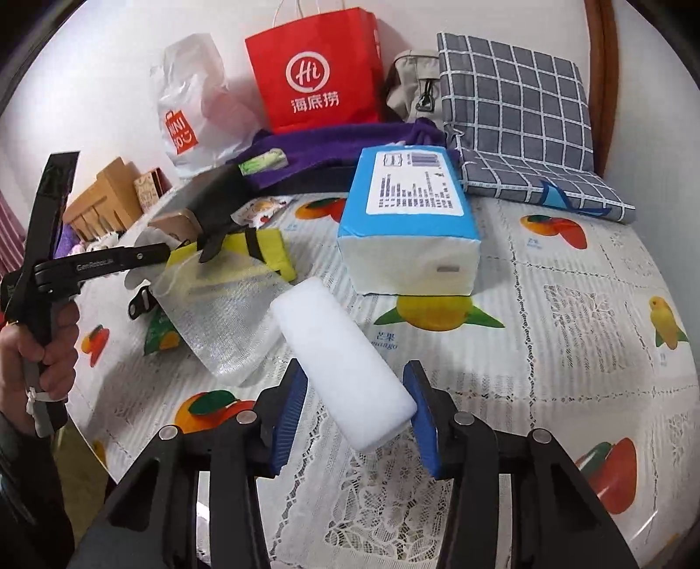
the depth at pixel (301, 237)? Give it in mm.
Estimated at 262 mm.
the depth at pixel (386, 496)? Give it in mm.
Estimated at 109 mm.
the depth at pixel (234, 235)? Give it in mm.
Estimated at 214 mm.
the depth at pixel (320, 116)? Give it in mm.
Estimated at 423 mm.
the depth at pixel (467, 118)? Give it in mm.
Estimated at 306 mm.
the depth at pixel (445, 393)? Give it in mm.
Estimated at 89 mm.
